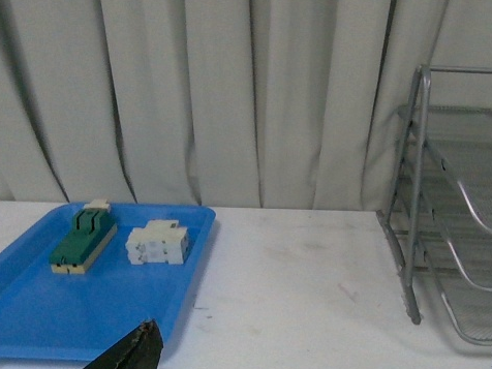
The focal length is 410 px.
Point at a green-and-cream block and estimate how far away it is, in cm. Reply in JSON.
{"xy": [83, 242], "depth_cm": 58.5}
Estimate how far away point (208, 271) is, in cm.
57.6
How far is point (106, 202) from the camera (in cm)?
68.4
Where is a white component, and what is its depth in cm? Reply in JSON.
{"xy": [158, 243], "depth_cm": 57.5}
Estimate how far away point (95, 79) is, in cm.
60.9
